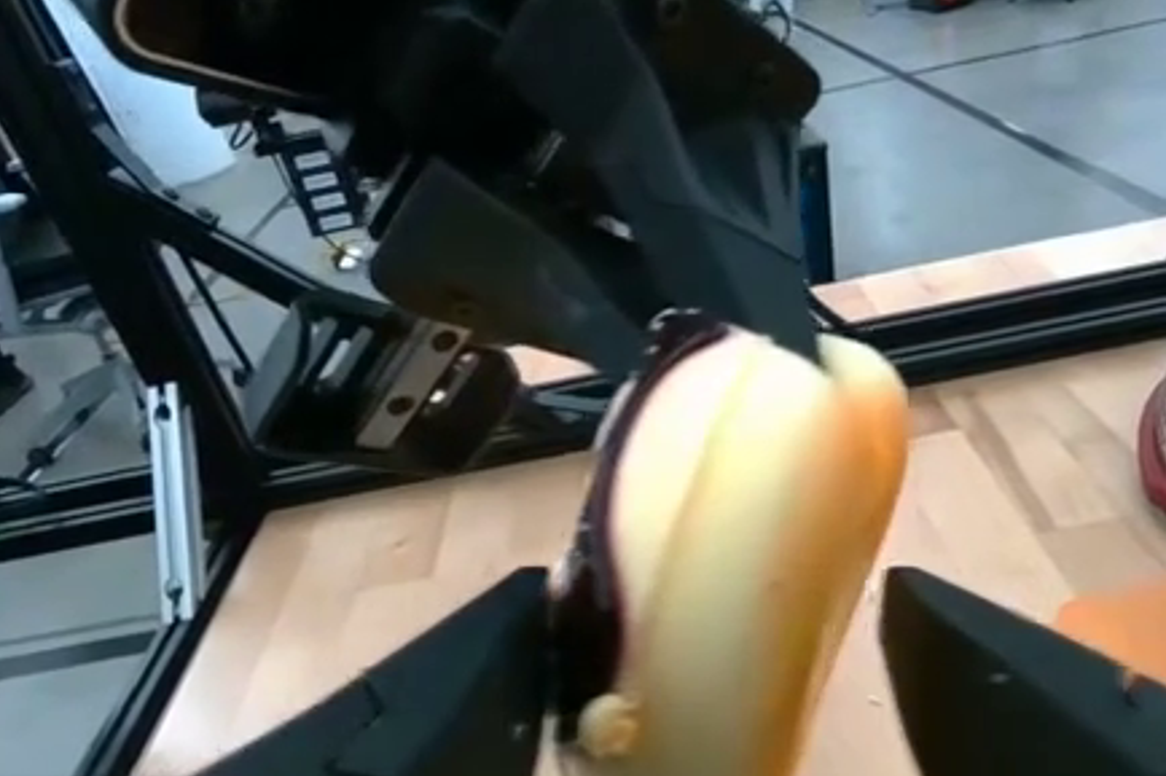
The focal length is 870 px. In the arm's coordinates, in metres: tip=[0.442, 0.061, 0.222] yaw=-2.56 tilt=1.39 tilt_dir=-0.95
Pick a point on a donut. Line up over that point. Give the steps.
Donut: at (724, 594)
Where the gripper would land: (730, 605)
Gap right in the picture ≈ 0.000 m
Gap up in the picture ≈ -0.012 m
Picture right, in the arm's axes = (cos(yaw), sin(yaw)) = (cos(-2.56), sin(-2.56)) = (-0.836, -0.549)
Picture up, in the arm's axes = (-sin(yaw), cos(yaw)) = (0.549, -0.836)
Move = gap right * picture right + gap up * picture up = 0.000 * (-0.836, -0.549) + (-0.012) * (0.549, -0.836) = (-0.007, 0.010) m
New position = tip + move = (0.442, 0.061) + (-0.007, 0.010) = (0.435, 0.071) m
Distance to move = sqrt((-0.007)^2 + 0.010^2) = 0.012 m
Lined up already (within 0.02 m)? 0.012 < 0.02, so yes
